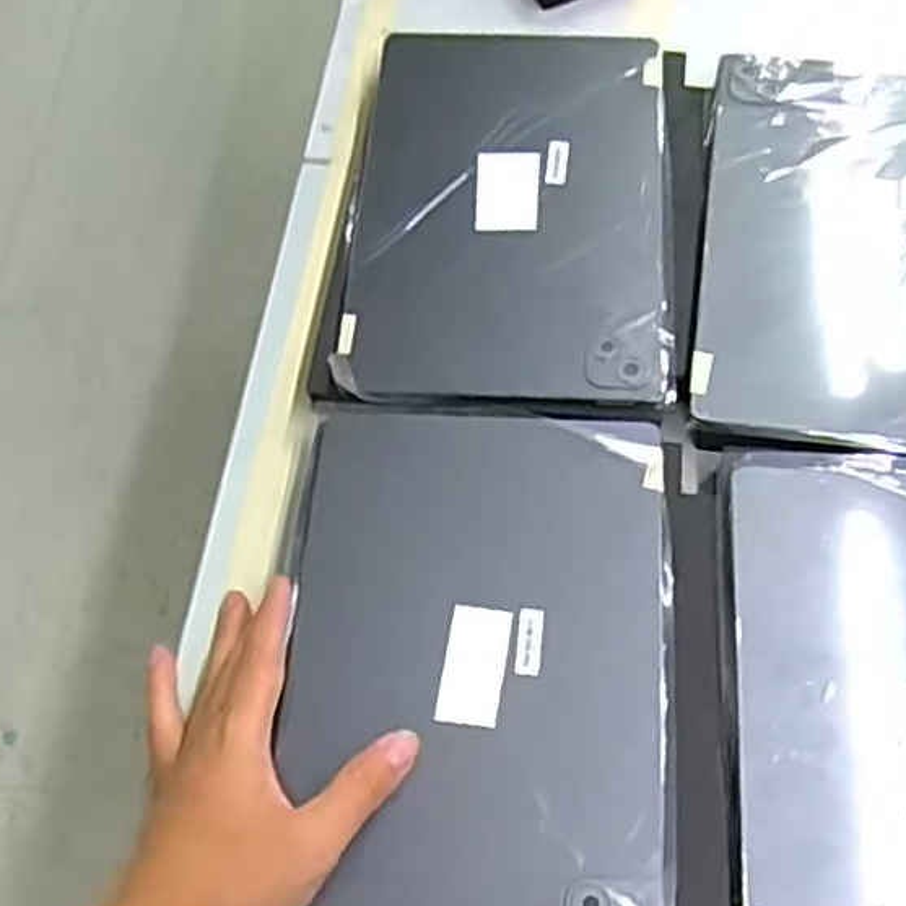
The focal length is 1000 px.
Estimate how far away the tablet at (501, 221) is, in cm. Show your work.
Edges: (499, 34), (501, 401)
Actual size ~ 20.3 cm
Size in pixels = sqrt((501 - 499)**2 + (401 - 34)**2) = 367 px
Distance = focal length * actual size / size in pixels = 1000 * 20.3 / 367 = 55.3 cm
